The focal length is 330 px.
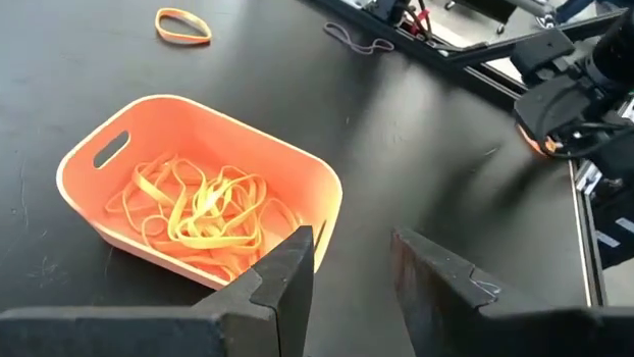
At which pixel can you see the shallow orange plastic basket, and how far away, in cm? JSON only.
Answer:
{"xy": [299, 173], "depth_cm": 24.4}

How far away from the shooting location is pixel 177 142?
250mm

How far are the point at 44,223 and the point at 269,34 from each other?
332 mm

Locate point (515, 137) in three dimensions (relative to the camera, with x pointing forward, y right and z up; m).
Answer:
(0.457, 0.279, 0.058)

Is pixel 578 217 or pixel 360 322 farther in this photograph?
pixel 578 217

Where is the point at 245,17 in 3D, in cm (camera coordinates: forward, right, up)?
(44.3, -9.6, 21.4)

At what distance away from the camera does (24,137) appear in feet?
0.81

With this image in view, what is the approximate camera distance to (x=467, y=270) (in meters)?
0.07

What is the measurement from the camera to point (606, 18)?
39.8 centimetres

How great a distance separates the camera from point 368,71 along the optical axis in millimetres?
449

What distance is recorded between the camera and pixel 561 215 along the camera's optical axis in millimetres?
377

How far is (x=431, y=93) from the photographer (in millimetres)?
464

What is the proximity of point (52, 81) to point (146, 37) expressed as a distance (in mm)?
109

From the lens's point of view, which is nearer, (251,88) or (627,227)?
(251,88)

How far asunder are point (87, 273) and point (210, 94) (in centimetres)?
19.6

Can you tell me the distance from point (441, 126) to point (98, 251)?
0.38m

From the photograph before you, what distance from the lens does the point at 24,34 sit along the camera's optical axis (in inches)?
12.16

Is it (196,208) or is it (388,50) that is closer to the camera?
(196,208)
